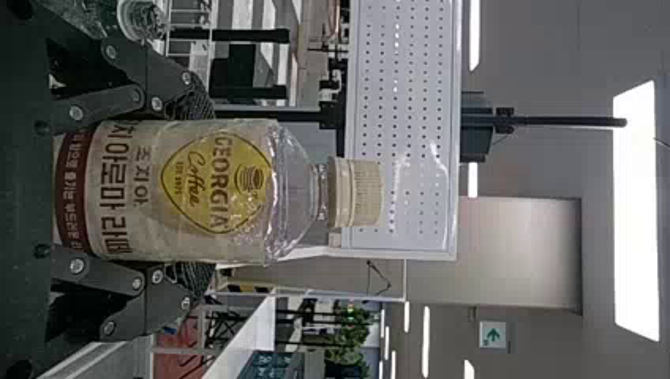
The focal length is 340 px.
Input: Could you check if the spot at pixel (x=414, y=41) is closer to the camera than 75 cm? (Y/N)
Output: Y
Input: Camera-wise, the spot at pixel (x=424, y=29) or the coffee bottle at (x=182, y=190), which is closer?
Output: It looks like the coffee bottle at (x=182, y=190) is nearer.
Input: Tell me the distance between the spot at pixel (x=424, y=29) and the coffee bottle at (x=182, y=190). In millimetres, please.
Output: It comes to 557 mm.
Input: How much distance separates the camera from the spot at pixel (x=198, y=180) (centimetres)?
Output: I'd say 11.7 cm.
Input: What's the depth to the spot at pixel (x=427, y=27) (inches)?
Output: 22.4 in, roughly.
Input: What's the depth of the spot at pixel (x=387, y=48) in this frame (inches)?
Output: It's about 22.4 in away.
